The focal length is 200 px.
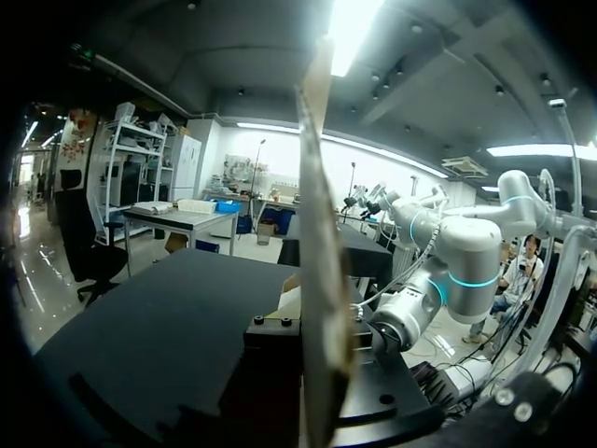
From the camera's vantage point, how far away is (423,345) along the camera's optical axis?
1.264m

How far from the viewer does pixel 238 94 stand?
3541mm

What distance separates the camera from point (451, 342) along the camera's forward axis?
1.266 metres

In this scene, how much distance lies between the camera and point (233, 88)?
127.43 inches

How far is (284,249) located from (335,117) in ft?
12.950

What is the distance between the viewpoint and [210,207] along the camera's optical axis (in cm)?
159.2

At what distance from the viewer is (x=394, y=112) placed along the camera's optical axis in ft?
10.940

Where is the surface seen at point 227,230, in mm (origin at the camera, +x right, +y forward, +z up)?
(-1582, 3646, 22)

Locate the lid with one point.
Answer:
(322, 262)

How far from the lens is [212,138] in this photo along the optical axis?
379.1cm

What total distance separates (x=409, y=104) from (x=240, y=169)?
13.301 feet

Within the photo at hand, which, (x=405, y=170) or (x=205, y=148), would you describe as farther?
(x=405, y=170)

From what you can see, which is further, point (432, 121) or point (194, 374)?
point (432, 121)

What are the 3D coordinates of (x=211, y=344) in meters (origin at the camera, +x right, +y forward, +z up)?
(-0.176, 0.283, -0.208)

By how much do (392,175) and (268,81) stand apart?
384.3 centimetres

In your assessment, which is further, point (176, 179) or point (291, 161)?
point (291, 161)

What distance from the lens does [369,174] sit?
476.4 centimetres

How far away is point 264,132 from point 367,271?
14.504ft
